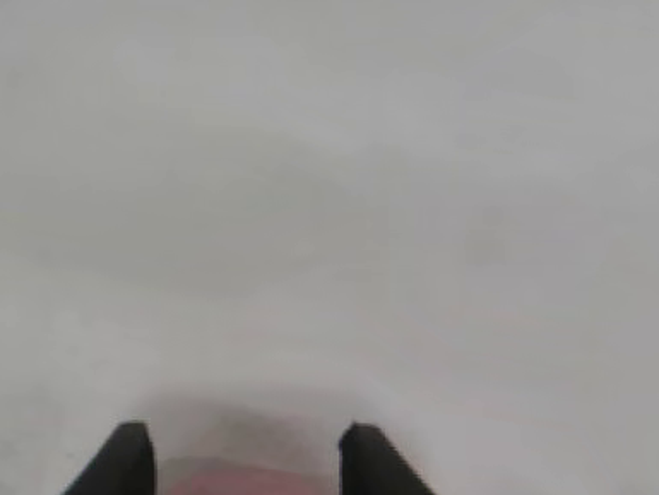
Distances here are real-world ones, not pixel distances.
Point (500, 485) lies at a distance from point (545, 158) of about 0.097 meters.
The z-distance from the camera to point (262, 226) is 0.261 meters.
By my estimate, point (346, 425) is 0.245 meters from the camera.
